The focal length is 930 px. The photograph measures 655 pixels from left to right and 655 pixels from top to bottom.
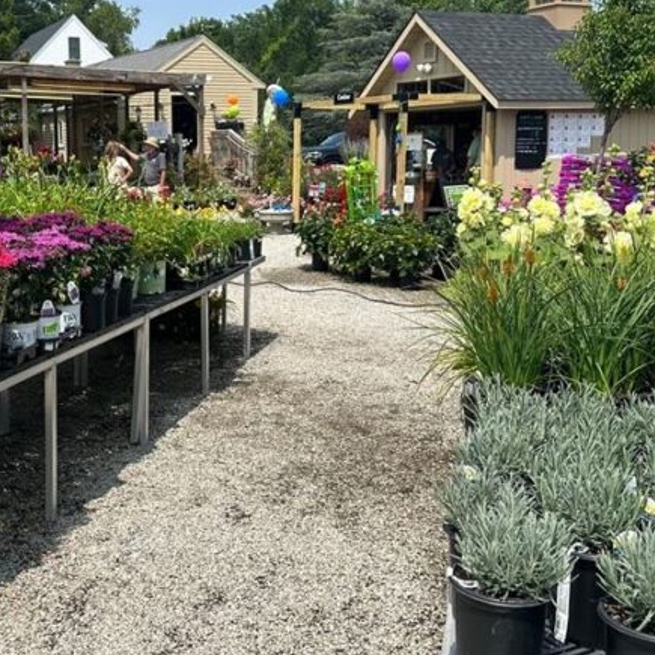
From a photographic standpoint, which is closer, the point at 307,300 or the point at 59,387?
the point at 59,387

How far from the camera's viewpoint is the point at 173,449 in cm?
467

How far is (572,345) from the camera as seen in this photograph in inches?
139

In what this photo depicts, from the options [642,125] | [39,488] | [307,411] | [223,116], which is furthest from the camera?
[223,116]

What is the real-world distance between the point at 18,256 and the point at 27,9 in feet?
235

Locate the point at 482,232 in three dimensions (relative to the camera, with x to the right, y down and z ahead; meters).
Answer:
(0.77, -0.47, 4.66)

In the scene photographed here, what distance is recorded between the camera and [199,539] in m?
3.59

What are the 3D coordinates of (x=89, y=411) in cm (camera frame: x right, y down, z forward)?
(-135, 48, 526)

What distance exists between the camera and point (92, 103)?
786 inches

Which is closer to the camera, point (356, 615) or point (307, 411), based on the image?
point (356, 615)

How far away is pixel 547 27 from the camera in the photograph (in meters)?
17.4

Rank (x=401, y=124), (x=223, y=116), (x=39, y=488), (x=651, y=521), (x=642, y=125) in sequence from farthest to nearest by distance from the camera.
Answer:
(x=223, y=116), (x=642, y=125), (x=401, y=124), (x=39, y=488), (x=651, y=521)

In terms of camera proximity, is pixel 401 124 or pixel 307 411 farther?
pixel 401 124

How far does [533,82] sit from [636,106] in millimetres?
1808

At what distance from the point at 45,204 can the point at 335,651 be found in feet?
10.5

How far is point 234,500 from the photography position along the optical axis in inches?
157

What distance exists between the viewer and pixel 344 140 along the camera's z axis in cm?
2948

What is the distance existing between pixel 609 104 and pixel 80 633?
41.7 ft

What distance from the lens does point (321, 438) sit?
15.9 ft

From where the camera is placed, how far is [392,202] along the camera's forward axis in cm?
1144

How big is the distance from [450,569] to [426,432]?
272 centimetres

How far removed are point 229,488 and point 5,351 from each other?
3.96ft

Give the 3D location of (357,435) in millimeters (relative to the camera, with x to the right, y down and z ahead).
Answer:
(156, 567, 4930)
